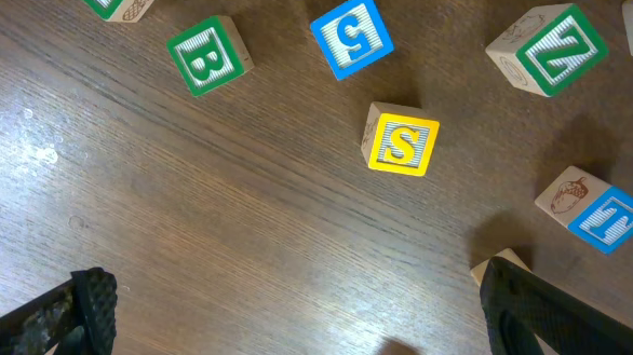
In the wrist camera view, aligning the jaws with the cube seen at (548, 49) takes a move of twelve centimetres right and five centimetres up.
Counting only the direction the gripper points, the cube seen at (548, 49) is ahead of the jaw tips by nine centimetres.
